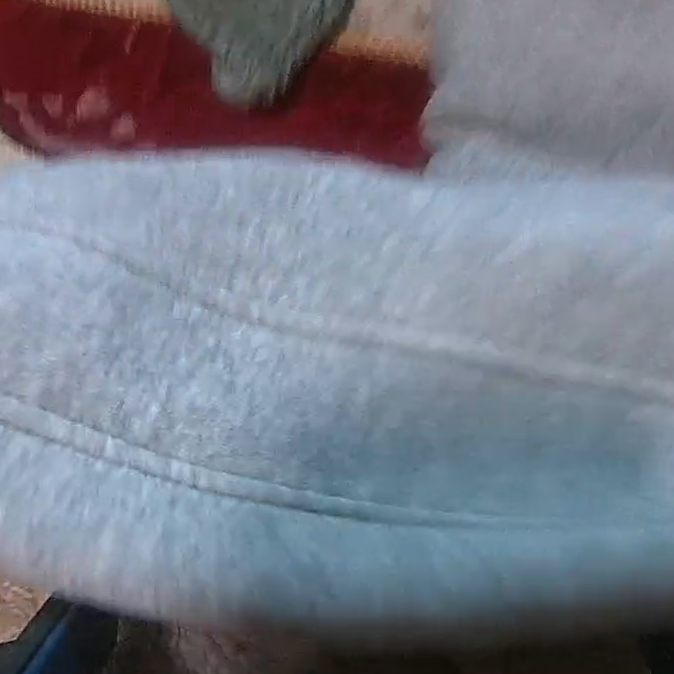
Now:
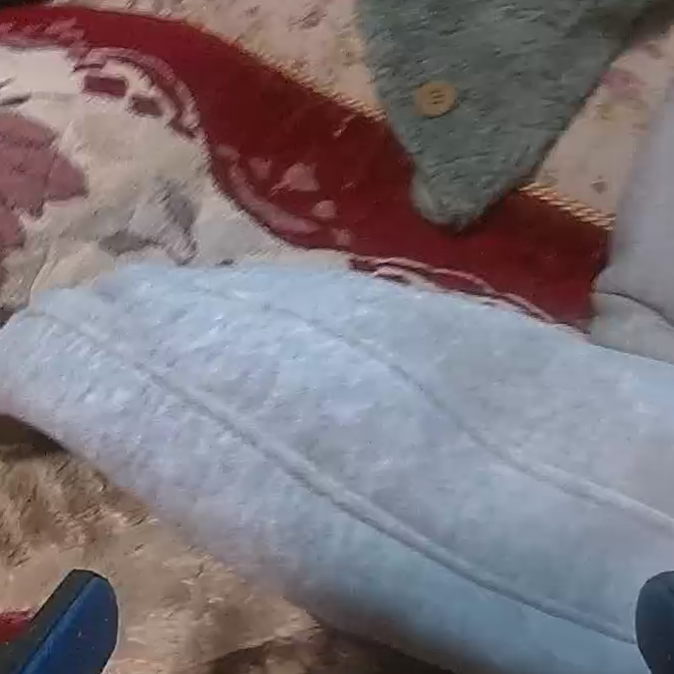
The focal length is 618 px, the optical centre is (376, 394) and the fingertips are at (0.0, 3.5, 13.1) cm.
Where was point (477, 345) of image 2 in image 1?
[202, 195]
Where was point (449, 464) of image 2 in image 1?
[157, 341]
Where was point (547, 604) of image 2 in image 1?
[327, 504]
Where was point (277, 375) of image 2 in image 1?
out of view
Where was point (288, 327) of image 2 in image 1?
out of view
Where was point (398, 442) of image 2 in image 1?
[71, 325]
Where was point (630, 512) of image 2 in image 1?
[446, 353]
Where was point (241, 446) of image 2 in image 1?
out of view
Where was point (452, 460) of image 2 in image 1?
[162, 335]
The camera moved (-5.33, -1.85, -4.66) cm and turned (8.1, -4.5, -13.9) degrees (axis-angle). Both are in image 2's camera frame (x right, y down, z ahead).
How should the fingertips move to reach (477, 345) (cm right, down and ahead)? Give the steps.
Match in image 1: (202, 195)
Lens distortion: large, but it mostly cancels out here
Without the rotation = (202, 195) rotated by (-8.1, 4.5, 13.9) degrees = (298, 261)
Disparity in x = 298 - 477 = -179 px
Pixels from centre = 298 - 376 = -78 px
Depth = (focal length * move right - pixels from centre * move ahead) / disparity = (618 * (-5.33) - (-78) * (-4.66)) / (-179) = (-3293.94 - 363.48) / (-179) = -3657.42 / (-179) = 20.4 cm
Right of the camera = (x - centre x) * depth / focal length = (477 - 376) * 20.4 / 618 = 3.3 cm
Down from the camera = (y - centre y) * depth / focal length = (345 - 394) * 20.4 / 618 = -1.6 cm
From the fingertips = (right, down, depth) - fingertips = (3.3, -1.6, 20.4) - (0.0, 3.5, 13.1) = (3.3, -5.1, 7.3) cm
Between the fingers? no
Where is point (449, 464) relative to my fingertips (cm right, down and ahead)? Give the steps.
Match in image 1: (157, 341)
Lens distortion: small
Without the rotation = (157, 341) rotated by (-8.1, 4.5, 13.9) degrees = (219, 384)
Disparity in x = 219 - 449 = -230 px
Pixels from centre = 219 - 376 = -157 px
Depth = (focal length * move right - pixels from centre * move ahead) / disparity = (618 * (-5.33) - (-157) * (-4.66)) / (-230) = (-3293.94 - 731.62) / (-230) = -4025.56 / (-230) = 17.5 cm
Right of the camera = (x - centre x) * depth / focal length = (449 - 376) * 17.5 / 618 = 2.1 cm
Down from the camera = (y - centre y) * depth / focal length = (464 - 394) * 17.5 / 618 = 2.0 cm
From the fingertips = (right, down, depth) - fingertips = (2.1, 2.0, 17.5) - (0.0, 3.5, 13.1) = (2.1, -1.5, 4.4) cm
Between the fingers? no
